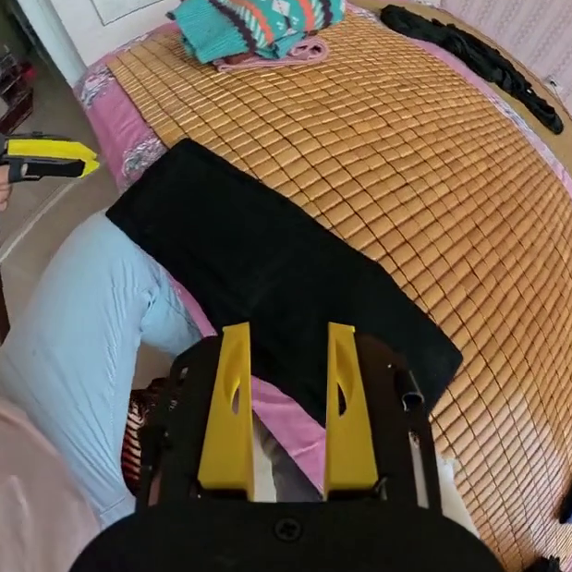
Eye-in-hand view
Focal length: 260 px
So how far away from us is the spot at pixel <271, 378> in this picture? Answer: 0.263 metres
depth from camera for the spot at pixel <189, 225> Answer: 0.304 metres
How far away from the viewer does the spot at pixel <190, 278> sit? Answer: 0.290 metres
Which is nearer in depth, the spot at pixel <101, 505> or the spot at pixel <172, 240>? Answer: the spot at pixel <101, 505>
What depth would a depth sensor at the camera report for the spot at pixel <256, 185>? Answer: 0.321 metres
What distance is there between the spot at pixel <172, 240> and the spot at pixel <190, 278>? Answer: 0.056 metres
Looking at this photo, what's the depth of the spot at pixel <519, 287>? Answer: 0.323 metres
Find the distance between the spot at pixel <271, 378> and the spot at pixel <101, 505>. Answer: 0.234 metres
